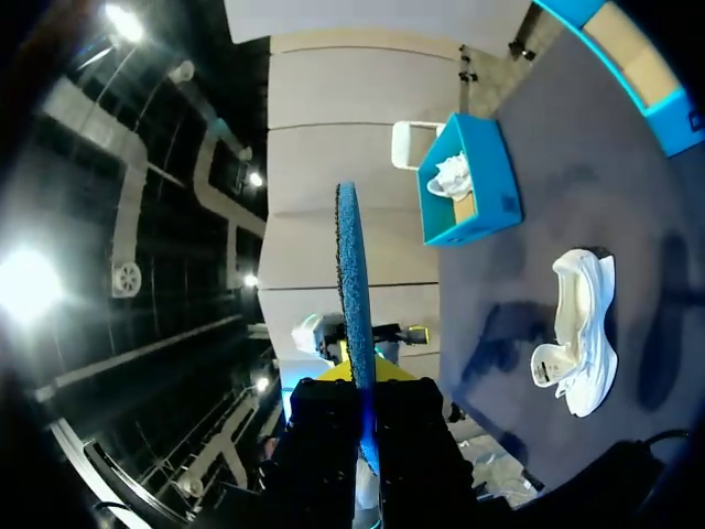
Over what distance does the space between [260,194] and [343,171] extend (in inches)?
161.80

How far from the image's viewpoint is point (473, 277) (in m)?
0.730

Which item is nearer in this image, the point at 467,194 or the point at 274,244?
the point at 467,194

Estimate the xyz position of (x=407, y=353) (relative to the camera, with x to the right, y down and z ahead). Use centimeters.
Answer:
(37.2, 78.1, 209.4)

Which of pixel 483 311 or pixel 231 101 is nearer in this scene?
pixel 483 311

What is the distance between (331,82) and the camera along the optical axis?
1.529 metres

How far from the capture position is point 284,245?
1.843 m

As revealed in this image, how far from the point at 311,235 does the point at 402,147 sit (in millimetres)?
1090

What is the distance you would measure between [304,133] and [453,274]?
5.803 ft

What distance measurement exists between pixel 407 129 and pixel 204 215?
442.9cm

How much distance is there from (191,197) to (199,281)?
1.784 metres

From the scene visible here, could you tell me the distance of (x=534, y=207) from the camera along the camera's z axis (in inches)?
16.29

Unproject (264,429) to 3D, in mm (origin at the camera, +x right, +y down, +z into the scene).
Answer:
(-3185, 4889, 5430)

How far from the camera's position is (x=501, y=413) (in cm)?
50.1

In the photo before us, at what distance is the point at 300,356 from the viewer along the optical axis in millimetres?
2011

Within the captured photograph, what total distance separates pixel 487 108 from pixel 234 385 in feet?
23.791

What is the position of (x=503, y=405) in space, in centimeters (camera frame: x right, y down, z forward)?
(38.9, 38.4, 49.9)

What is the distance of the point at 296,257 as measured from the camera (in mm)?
1811

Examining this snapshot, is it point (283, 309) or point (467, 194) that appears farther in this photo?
point (283, 309)

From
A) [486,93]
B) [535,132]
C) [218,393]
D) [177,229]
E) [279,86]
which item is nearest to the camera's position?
[535,132]

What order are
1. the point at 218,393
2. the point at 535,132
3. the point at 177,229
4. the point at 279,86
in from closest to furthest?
1. the point at 535,132
2. the point at 279,86
3. the point at 177,229
4. the point at 218,393

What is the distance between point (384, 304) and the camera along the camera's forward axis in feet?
5.953

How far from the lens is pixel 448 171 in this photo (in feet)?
2.079
